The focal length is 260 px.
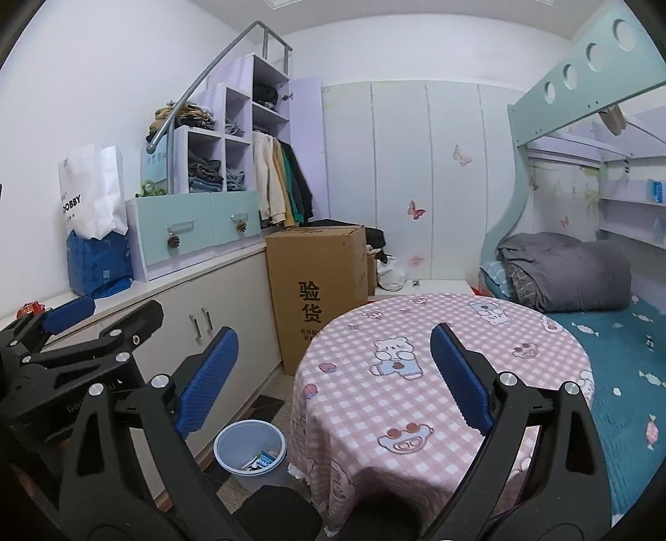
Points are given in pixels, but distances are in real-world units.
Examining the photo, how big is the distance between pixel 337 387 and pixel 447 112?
5.870ft

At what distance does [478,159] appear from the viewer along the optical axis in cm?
146.0

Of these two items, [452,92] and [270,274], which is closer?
[270,274]

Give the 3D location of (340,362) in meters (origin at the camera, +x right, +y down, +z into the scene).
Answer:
(0.009, 0.182, 0.415)

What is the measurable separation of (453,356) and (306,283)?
1.14 meters

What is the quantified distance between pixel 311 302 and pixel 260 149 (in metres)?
0.88

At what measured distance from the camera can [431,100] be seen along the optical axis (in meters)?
1.46

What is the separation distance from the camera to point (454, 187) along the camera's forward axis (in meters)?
1.56

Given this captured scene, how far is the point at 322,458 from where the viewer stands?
314 mm

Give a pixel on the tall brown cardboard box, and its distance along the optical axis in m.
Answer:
[316, 292], 1.210 m

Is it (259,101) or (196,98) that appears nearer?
(196,98)

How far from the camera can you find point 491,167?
1.44 meters

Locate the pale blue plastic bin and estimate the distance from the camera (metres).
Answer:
[250,450], 0.728 metres

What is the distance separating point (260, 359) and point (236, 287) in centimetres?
42.8

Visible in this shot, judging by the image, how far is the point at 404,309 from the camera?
606 mm

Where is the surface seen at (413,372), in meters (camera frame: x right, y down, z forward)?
(0.126, 0.185, 0.367)

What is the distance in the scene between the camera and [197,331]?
0.79 m

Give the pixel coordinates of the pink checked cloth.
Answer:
(437, 374)

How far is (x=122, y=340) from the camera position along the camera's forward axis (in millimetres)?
84

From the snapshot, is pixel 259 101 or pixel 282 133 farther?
pixel 282 133
